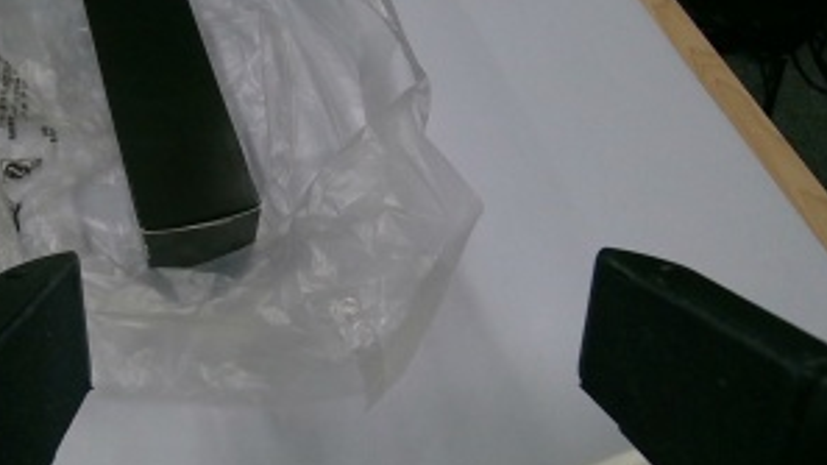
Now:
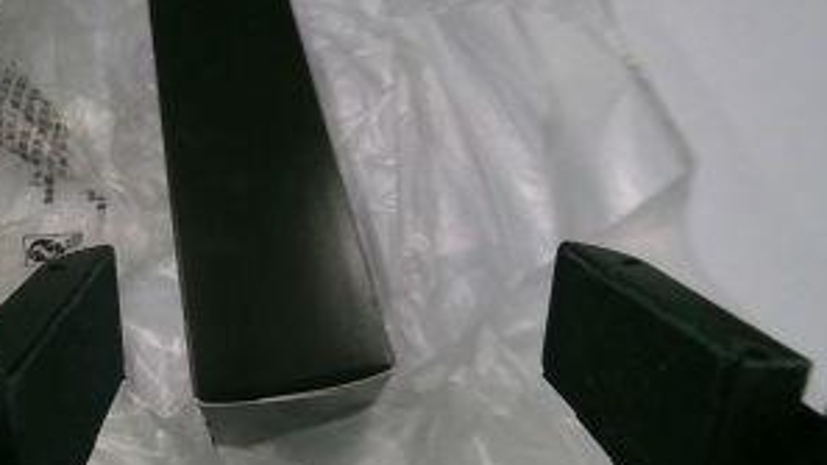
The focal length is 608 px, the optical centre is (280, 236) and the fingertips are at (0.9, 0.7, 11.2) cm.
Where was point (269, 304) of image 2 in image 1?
[182, 174]
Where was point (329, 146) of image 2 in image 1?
[218, 89]
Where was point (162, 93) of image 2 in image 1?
[100, 54]
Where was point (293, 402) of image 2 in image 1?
[202, 229]
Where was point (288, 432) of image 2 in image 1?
[200, 263]
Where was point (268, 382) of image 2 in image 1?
[185, 217]
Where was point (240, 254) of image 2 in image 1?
[162, 147]
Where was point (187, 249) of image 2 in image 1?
[126, 150]
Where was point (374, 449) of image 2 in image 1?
[255, 266]
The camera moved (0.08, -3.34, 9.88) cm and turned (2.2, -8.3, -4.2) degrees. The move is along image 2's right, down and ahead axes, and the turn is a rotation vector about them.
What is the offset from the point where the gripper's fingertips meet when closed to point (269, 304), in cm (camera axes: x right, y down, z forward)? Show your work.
Match in image 1: (182, 174)
Lens distortion: small
Without the rotation = (182, 174) rotated by (-2.2, 8.3, 4.2) degrees = (275, 194)
Disparity in y = 194 - 304 = -110 px
Pixels from centre = 194 - 236 = -42 px
Depth = (focal length * move down - pixels from centre * move ahead) / disparity = (608 * (-3.34) - (-42) * 9.88) / (-110) = (-2030.72 - (-414.96)) / (-110) = -1615.76 / (-110) = 14.7 cm
Right of the camera = (x - centre x) * depth / focal length = (269 - 280) * 14.7 / 608 = -0.3 cm
Down from the camera = (y - centre y) * depth / focal length = (304 - 236) * 14.7 / 608 = 1.6 cm
Offset = (right, down, depth) - fingertips = (-0.3, 1.6, 14.7) - (0.9, 0.7, 11.2) = (-1.2, 0.9, 3.5) cm
Is that point where the fingertips would close? no
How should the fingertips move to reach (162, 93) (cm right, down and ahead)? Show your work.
Match in image 1: (100, 54)
Lens distortion: small
Without the rotation = (100, 54) rotated by (-2.2, 8.3, 4.2) degrees = (206, 75)
Disparity in x = 206 - 162 = 44 px
Pixels from centre = 206 - 280 = -74 px
Depth = (focal length * move right - pixels from centre * move ahead) / disparity = (608 * 0.08 - (-74) * 9.88) / 44 = (48.64 - (-731.12)) / 44 = 779.76 / 44 = 17.7 cm
Right of the camera = (x - centre x) * depth / focal length = (162 - 280) * 17.7 / 608 = -3.4 cm
Down from the camera = (y - centre y) * depth / focal length = (93 - 236) * 17.7 / 608 = -4.2 cm
Offset = (right, down, depth) - fingertips = (-3.4, -4.2, 17.7) - (0.9, 0.7, 11.2) = (-4.3, -4.9, 6.5) cm
Is that point where the fingertips would close? no
